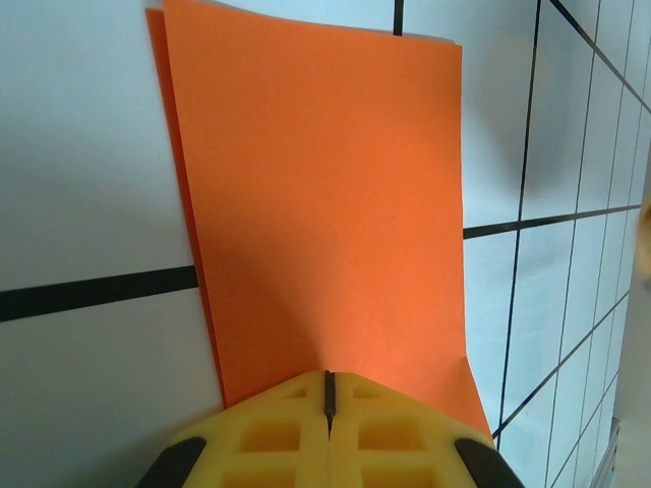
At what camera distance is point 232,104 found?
71 millimetres

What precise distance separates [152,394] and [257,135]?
4.9 centimetres

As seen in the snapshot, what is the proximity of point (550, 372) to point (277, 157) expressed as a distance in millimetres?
253

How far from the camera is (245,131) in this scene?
0.240 ft

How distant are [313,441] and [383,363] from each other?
55 mm

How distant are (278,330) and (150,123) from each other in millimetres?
47

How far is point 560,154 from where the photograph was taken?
0.695 ft

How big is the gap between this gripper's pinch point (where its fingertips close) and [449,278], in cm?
6.4

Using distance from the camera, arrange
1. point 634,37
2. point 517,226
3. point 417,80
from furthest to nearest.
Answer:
point 634,37 > point 517,226 > point 417,80

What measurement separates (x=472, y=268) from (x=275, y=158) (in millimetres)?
100

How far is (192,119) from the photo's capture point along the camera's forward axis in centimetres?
6.6

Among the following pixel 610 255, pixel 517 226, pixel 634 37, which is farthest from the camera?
pixel 610 255

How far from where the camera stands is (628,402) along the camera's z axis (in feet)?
1.751

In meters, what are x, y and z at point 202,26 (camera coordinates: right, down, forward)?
(-0.020, -0.036, 0.065)

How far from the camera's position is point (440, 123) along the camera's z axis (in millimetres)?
120

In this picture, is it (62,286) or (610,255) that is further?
(610,255)

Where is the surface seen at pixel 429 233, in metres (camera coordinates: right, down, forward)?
(0.033, -0.004, 0.123)

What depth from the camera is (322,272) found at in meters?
0.092

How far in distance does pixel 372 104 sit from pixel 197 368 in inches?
2.79

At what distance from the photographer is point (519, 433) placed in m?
0.221

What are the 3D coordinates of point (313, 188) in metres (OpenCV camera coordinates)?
(-0.002, -0.012, 0.087)

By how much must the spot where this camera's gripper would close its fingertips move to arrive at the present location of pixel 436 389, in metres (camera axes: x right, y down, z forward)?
(0.038, 0.016, 0.046)

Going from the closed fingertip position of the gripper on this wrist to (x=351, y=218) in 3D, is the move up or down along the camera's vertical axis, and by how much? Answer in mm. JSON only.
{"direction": "up", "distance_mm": 41}

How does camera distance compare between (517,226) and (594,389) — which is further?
(594,389)

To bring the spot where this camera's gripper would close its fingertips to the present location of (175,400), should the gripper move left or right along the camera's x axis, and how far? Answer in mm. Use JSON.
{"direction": "left", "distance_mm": 27}

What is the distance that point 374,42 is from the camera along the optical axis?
95 mm

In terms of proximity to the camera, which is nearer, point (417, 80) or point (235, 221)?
point (235, 221)
